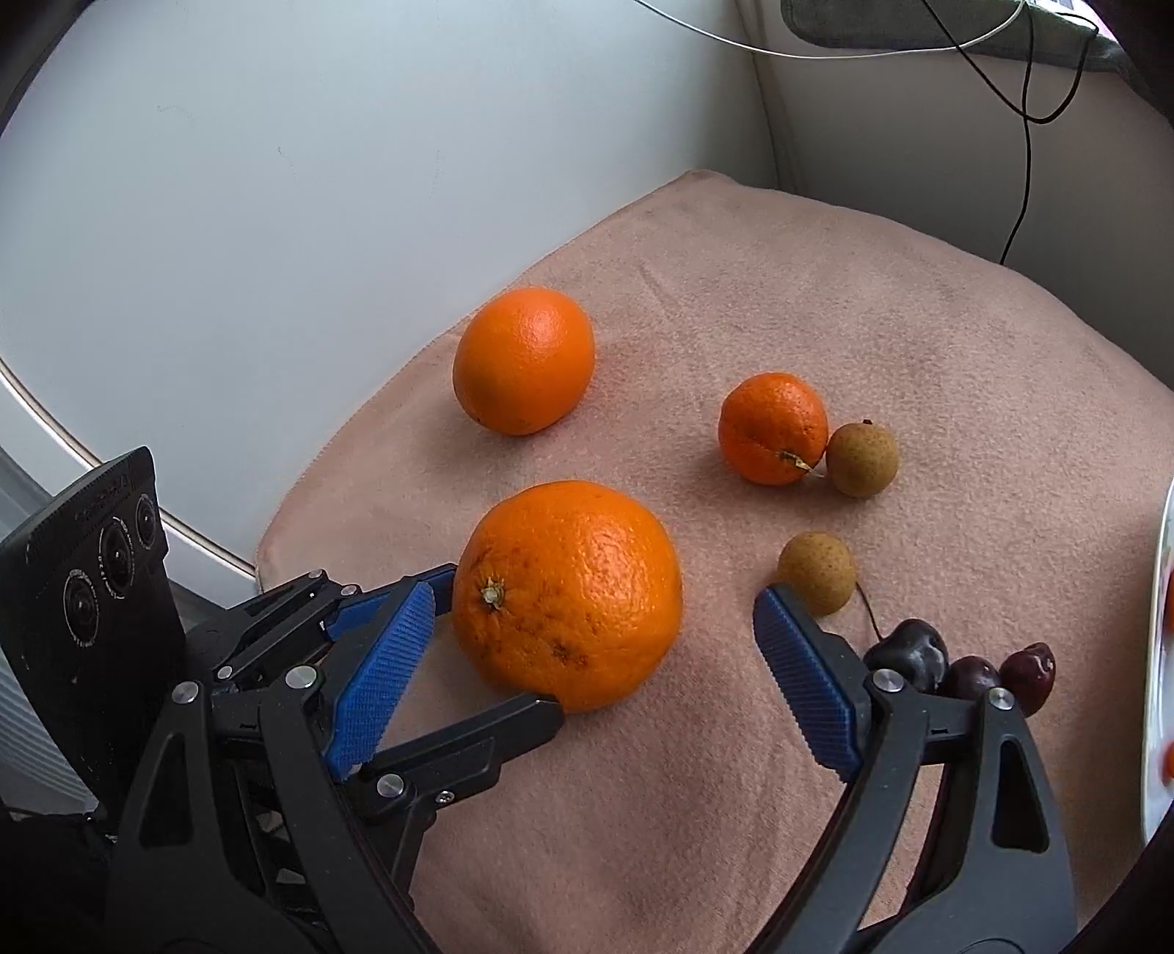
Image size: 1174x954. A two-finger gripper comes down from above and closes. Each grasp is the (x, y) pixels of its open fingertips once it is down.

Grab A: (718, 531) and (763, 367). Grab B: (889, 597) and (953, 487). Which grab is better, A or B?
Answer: A

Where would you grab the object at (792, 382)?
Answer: [[703, 438], [914, 454]]

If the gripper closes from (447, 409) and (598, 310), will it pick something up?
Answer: Yes

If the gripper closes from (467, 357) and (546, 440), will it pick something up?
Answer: Yes

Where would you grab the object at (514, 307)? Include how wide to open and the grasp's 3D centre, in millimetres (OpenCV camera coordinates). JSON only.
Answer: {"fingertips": [[464, 433], [589, 309]], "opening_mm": 87, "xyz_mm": [-29, -45, 207]}

